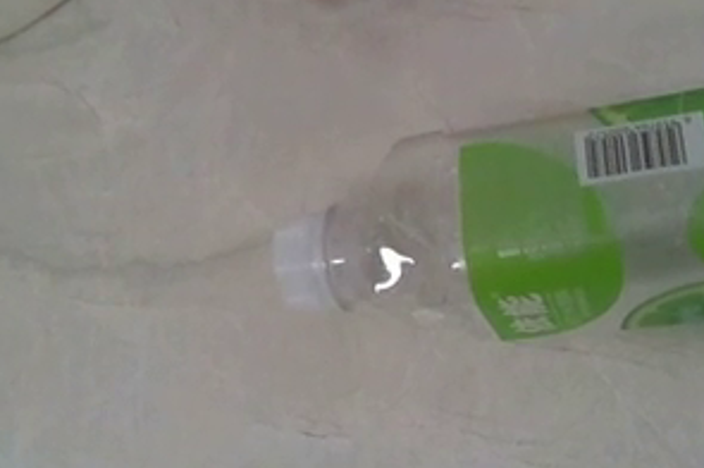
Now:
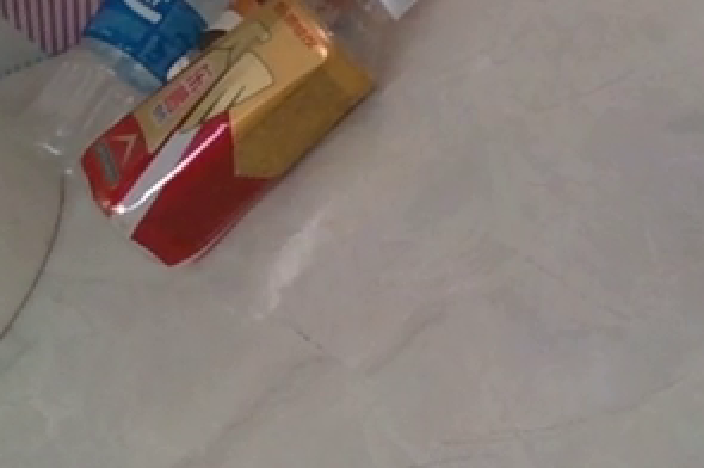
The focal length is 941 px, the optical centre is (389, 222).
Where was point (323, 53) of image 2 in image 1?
out of view
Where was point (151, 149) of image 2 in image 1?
out of view
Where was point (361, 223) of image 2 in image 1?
[565, 23]
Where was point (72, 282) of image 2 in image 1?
out of view
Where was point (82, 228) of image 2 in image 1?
out of view
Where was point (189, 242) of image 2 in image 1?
out of view
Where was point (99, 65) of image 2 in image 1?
out of view
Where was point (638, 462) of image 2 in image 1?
out of view
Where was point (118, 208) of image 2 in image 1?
out of view
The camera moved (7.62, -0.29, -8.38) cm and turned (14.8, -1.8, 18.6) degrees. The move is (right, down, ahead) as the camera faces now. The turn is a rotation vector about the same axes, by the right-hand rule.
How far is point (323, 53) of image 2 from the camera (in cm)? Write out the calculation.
In image 1: out of view, so can't triangulate
Depth ≈ 43.4 cm
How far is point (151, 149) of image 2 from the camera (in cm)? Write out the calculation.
In image 1: out of view, so can't triangulate
Depth ≈ 43.8 cm
